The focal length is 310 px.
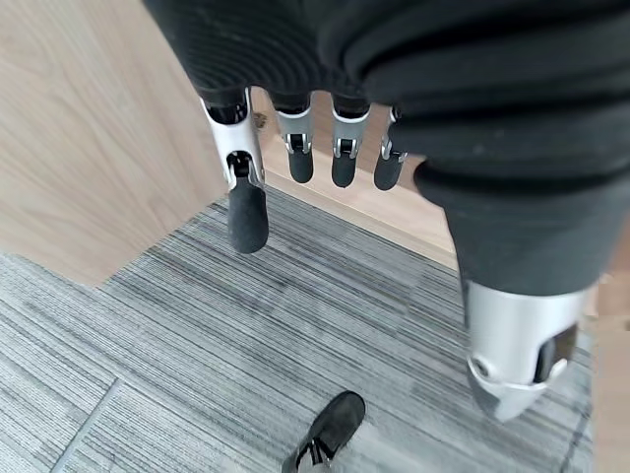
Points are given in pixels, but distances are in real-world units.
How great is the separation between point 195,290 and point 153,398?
0.20 m

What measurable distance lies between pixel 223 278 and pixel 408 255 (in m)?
0.39

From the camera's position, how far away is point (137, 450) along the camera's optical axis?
49.3 cm

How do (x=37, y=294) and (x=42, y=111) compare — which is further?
(x=37, y=294)

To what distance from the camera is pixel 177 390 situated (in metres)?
0.53

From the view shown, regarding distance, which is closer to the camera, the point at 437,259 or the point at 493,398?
the point at 493,398

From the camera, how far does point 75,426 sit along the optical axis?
0.50 m

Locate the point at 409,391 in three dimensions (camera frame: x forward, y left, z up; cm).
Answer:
(55.1, -15.5, -24.7)

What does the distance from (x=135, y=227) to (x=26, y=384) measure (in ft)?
1.08

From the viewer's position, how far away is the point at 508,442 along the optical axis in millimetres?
525

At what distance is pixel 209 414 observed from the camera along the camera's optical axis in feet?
1.71

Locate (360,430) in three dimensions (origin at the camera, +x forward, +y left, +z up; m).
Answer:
(0.524, -0.065, -0.300)

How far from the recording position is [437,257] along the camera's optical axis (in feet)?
2.09

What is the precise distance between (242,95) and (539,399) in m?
0.70

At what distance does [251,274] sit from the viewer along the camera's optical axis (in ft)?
2.04

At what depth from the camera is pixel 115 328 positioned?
1.856 feet

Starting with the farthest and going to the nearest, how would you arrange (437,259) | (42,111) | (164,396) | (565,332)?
1. (437,259)
2. (164,396)
3. (42,111)
4. (565,332)

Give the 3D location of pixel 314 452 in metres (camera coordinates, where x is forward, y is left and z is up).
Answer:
(0.506, 0.013, -0.327)

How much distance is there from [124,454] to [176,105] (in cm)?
54.3

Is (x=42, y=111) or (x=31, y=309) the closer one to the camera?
(x=42, y=111)

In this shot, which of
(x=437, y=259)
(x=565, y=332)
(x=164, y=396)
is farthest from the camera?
(x=437, y=259)

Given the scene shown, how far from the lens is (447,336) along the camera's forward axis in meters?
0.59

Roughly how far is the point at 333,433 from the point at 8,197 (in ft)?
1.81
